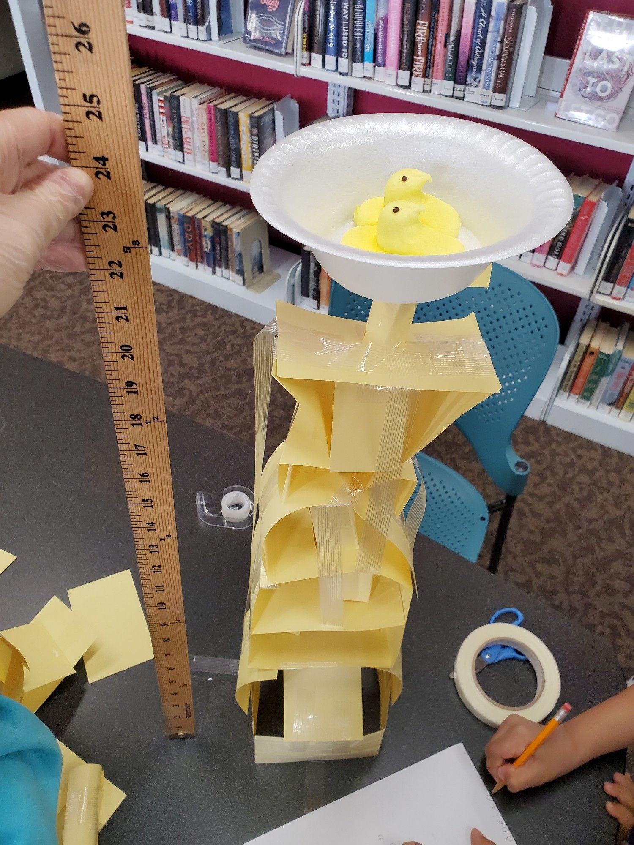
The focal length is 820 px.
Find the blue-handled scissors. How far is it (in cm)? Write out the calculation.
Pixel: (498, 648)
Edge pixels: (476, 673), (516, 608)
Span in the image = √((516 − 476)² + (673 − 608)²) = 76 px
Actual span ≈ 8.4 cm
Distance = focal length × actual span ÷ span in the image = 820 × 8.4 ÷ 76 = 90.6 cm
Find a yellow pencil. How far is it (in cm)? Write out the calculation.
Pixel: (537, 741)
Edge pixels: (491, 793), (569, 704)
Span in the image = √((569 − 491)² + (793 − 704)²) = 118 px
Actual span ≈ 11.4 cm
Distance = focal length × actual span ÷ span in the image = 820 × 11.4 ÷ 118 = 79.2 cm
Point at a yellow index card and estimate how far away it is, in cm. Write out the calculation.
Pixel: (112, 624)
Edge pixels: (105, 578), (120, 671)
Span in the image = √((120 − 105)² + (671 − 578)²) = 94 px
Actual span ≈ 10.7 cm
Distance = focal length × actual span ÷ span in the image = 820 × 10.7 ÷ 94 = 93.3 cm
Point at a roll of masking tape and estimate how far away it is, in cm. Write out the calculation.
Pixel: (521, 645)
Edge pixels: (455, 656), (559, 691)
Span in the image = √((559 − 455)² + (691 − 656)²) = 110 px
Actual span ≈ 11.7 cm
Distance = focal length × actual span ÷ span in the image = 820 × 11.7 ÷ 110 = 87.2 cm
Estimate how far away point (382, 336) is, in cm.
68.8
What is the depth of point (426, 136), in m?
0.687
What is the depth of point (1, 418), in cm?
110.9
